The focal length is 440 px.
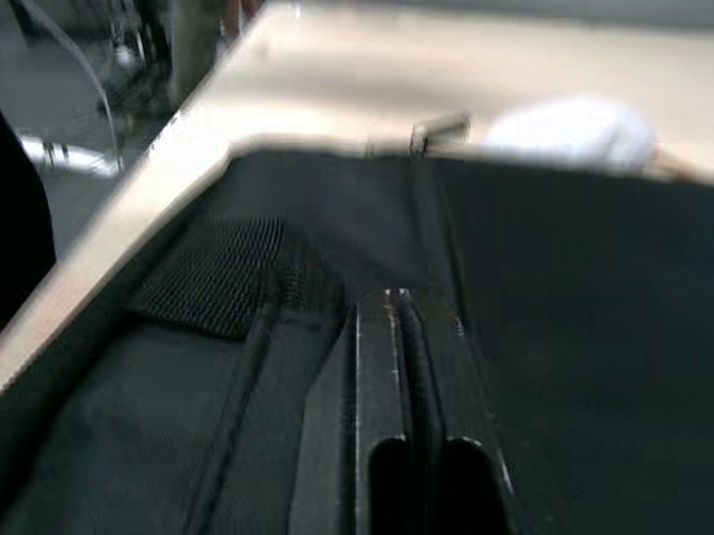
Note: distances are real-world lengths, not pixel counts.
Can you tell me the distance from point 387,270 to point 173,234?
63mm

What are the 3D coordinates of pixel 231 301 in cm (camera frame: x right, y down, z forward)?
(-3.1, 0.8, 10.5)

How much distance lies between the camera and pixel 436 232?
0.480ft

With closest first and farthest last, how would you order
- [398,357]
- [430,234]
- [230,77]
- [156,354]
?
[398,357], [156,354], [430,234], [230,77]

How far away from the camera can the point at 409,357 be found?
0.073 meters

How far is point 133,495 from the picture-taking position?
0.079 metres

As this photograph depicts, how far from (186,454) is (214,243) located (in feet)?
0.182

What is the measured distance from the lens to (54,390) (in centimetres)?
9.5

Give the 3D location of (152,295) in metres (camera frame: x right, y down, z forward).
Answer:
(-0.051, 0.007, 0.106)

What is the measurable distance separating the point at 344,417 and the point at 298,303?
4.7cm

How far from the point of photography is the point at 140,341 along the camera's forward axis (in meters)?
0.102

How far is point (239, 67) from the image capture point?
0.346 m

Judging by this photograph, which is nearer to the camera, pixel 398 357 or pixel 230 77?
pixel 398 357

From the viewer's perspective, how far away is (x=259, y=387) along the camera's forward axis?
86mm

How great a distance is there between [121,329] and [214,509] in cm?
5.5

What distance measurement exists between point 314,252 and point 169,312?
0.041 m

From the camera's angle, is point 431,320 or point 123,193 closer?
point 431,320

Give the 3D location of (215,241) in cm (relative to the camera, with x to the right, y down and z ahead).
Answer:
(-4.0, -0.7, 11.8)

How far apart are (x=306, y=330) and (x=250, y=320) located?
1.4 centimetres

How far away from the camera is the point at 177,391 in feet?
0.303

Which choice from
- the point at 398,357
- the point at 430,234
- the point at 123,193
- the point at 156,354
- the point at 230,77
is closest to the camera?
the point at 398,357

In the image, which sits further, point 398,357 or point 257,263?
point 257,263

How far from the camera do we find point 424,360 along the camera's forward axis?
70 millimetres
